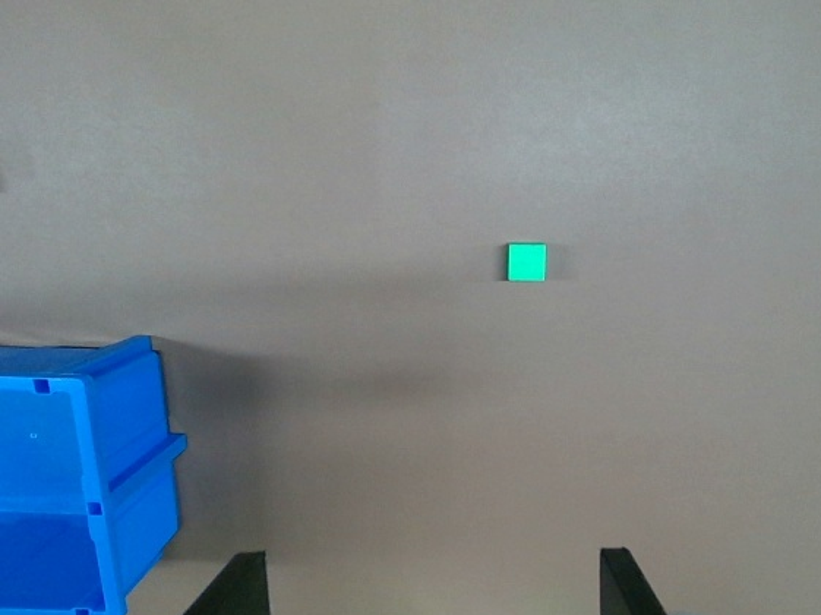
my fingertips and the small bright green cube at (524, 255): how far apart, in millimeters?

433

